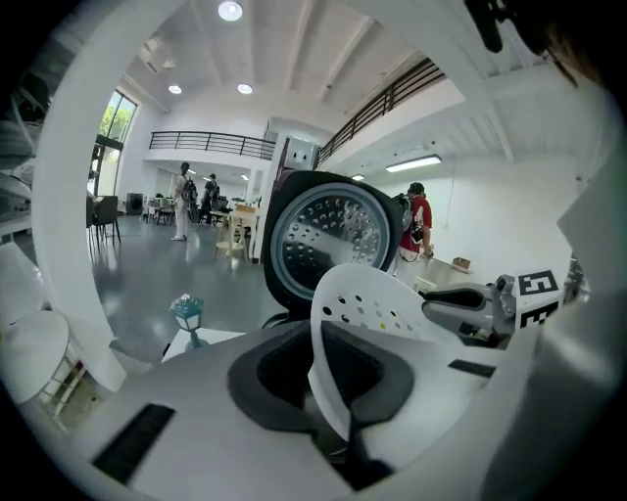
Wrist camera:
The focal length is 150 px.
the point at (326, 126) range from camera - 16 feet.
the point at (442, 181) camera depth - 7 feet.
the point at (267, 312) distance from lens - 4 feet.
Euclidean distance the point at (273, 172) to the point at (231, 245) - 4 feet.
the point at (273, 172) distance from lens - 7 feet.
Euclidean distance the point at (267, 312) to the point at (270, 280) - 4 feet.
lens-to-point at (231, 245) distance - 6 feet.
